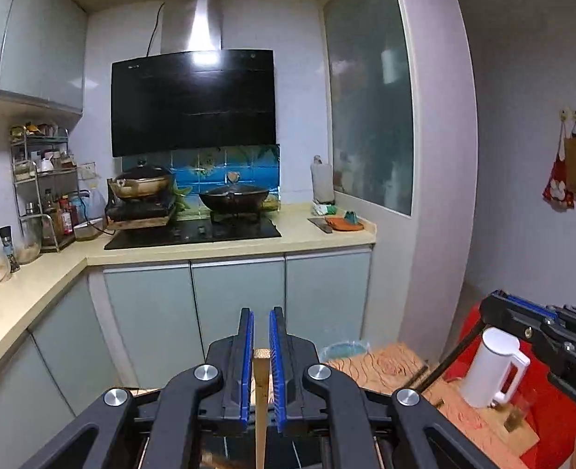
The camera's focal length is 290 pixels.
<question>Which one is closer to the lens, the point at x=234, y=48 or the point at x=140, y=218, in this image?</question>
<answer>the point at x=140, y=218</answer>
<question>How far do you reckon the point at x=111, y=83 is from the point at x=140, y=218?</question>
<answer>0.8 meters</answer>
<question>Could you work out the distance between the point at x=278, y=226 and the point at x=318, y=342?</question>
<answer>0.6 meters</answer>
<question>Length of the straight line joining the point at x=194, y=224 and the point at x=234, y=48?</question>
<answer>1.0 meters</answer>
<question>Is the camera more than 2 meters away from the point at x=111, y=83? True or false?</question>
<answer>false</answer>
